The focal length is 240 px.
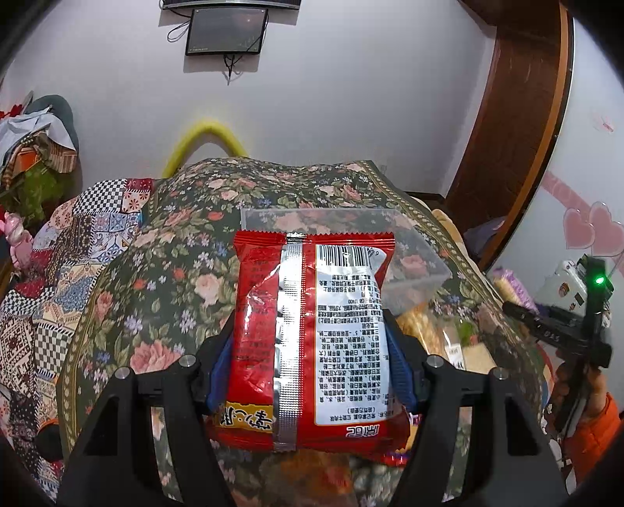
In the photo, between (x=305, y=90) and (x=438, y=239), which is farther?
(x=305, y=90)

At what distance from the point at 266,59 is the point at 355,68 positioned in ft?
1.786

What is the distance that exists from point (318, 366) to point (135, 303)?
0.277 meters

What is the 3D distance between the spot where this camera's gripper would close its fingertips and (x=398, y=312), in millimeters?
216

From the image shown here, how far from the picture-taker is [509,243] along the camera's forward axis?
101.4 centimetres

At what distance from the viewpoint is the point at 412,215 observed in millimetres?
518

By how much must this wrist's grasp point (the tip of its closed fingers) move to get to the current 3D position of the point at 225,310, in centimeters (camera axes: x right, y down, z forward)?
(-10.7, 3.8, 14.5)

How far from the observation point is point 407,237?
14.12 inches

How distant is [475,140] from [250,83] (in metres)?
1.886

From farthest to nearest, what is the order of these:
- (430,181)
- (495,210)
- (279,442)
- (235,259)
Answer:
(430,181)
(495,210)
(235,259)
(279,442)

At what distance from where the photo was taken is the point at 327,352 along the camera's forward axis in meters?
0.085

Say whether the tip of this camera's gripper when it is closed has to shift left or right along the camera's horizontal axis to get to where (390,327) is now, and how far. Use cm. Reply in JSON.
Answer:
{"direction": "right", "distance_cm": 3.3}

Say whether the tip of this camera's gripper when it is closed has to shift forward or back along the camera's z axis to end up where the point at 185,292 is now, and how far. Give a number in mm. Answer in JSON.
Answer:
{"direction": "forward", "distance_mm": 146}

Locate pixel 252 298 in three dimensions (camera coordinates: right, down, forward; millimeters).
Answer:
(-25, 20, 97)

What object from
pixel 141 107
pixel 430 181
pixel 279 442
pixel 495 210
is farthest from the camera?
pixel 430 181

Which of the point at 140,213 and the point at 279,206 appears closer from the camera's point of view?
the point at 279,206

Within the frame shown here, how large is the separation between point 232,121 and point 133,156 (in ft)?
2.097

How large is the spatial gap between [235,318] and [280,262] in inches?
1.24

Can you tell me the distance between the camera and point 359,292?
0.098 meters

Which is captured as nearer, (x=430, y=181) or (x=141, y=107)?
(x=141, y=107)

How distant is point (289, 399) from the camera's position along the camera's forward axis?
0.246ft

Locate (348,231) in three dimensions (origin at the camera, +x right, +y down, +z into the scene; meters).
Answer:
(0.057, -0.033, 0.381)

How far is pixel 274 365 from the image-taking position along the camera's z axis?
82 mm

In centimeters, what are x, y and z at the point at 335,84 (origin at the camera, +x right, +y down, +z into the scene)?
(14.1, -101.4, 119.6)

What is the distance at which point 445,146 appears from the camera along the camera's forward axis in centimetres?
177.1

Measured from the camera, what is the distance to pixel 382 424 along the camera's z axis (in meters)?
0.070

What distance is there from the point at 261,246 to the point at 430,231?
1.491 ft
